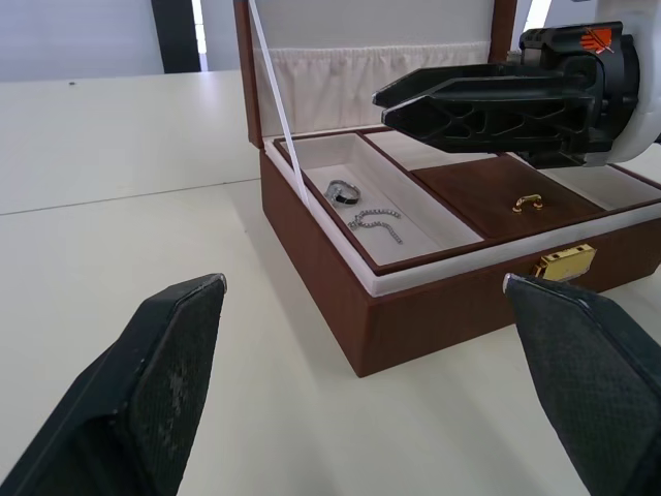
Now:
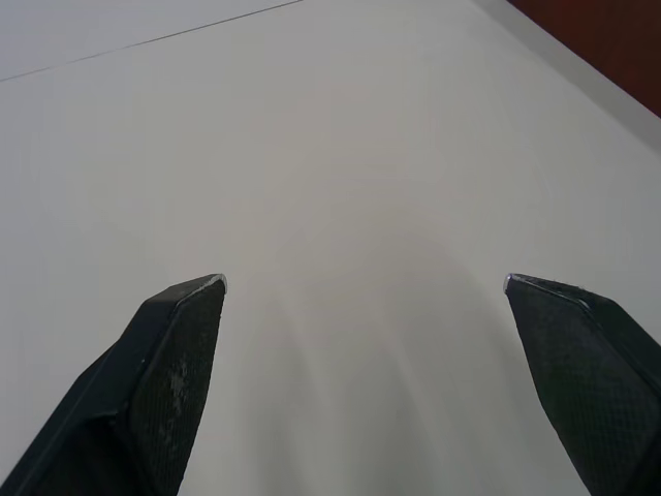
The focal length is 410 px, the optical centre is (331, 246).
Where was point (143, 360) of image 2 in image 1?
on the gripper
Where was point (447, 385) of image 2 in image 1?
out of view
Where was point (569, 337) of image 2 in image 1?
on the gripper
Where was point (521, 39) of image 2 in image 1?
[268, 248]
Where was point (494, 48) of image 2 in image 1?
[240, 253]
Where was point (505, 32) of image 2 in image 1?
[259, 241]
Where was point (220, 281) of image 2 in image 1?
on the gripper
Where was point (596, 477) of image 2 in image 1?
on the gripper
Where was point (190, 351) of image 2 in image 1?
on the gripper
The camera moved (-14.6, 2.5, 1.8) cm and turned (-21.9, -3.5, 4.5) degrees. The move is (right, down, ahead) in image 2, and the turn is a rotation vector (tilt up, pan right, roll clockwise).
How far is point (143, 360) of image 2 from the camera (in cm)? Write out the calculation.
Same point in image 1: it moves with the camera, so can't triangulate
Depth by eye: about 6.0 cm
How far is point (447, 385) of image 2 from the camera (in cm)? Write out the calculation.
Same point in image 1: out of view, so can't triangulate
Depth by eye: about 14.0 cm
